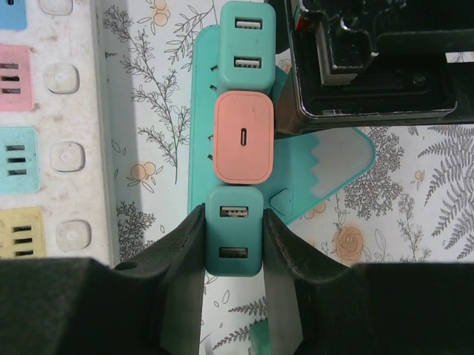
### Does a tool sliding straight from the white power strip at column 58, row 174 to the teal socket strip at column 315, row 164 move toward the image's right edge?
yes

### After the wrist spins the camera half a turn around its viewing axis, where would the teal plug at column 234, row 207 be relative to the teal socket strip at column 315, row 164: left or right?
right

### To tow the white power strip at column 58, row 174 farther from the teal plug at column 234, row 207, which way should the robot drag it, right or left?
left

